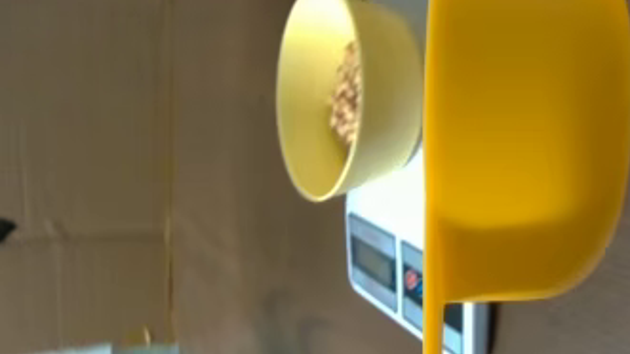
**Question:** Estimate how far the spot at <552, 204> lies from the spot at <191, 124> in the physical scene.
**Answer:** I'd say 93.0cm.

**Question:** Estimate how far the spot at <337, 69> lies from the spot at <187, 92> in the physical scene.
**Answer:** I'd say 63.0cm.

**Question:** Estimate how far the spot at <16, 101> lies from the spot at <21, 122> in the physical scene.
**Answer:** I'd say 3.2cm.

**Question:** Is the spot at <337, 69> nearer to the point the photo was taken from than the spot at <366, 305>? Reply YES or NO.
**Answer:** YES

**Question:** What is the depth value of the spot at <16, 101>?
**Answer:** I'd estimate 104.3cm.

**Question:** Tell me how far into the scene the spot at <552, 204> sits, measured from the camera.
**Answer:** Depth: 8.8cm.

